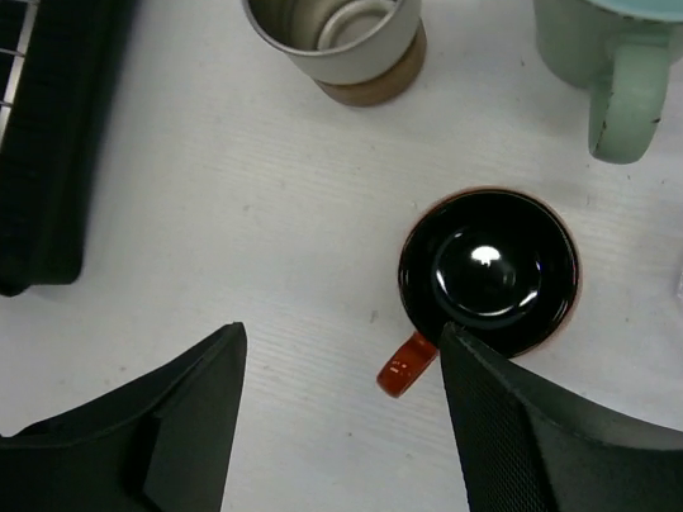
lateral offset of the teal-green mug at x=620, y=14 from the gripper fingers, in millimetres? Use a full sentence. The side-to-side move that centers the gripper on the teal-green mug at x=620, y=14 is 86 millimetres to the right.
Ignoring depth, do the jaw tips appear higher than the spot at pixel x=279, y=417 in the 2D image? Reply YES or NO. YES.
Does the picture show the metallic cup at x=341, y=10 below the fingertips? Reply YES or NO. NO.
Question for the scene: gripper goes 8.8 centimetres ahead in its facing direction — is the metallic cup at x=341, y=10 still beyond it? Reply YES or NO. YES.
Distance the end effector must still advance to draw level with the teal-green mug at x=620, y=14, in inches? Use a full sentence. Along the tool axis, the teal-green mug at x=620, y=14 sits beyond the tool tip by 2.9 inches.
